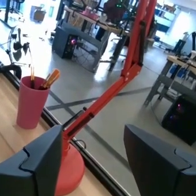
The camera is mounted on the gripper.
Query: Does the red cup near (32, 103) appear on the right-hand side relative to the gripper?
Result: Nope.
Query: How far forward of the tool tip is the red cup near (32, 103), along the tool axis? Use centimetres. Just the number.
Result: 33.9
